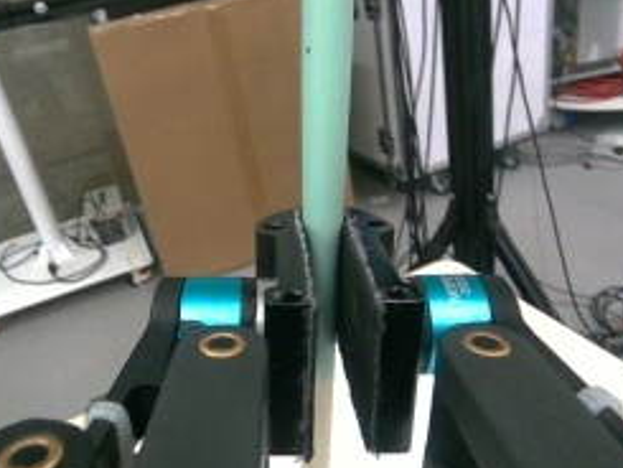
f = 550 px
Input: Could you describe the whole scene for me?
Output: In the foreground, two black gripper jaws hold a vertical mint-green rod above a pale surface. Behind them are a large brown cardboard-like panel, a black stand and a white post on a low platform. Cables hang and lie around on the grey floor.
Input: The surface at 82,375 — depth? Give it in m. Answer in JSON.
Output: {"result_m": 1.56}
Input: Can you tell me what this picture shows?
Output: A black robotic gripper with shiny blue parts is closed around an upright pale green rod in a cluttered indoor workspace.
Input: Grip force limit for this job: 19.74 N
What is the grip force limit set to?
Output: 19.74 N
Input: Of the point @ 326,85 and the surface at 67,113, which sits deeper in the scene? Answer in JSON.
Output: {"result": "surface at 67,113"}
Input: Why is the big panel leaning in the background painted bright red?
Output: The big panel in the background isn't red; it is plain brown, like cardboard.
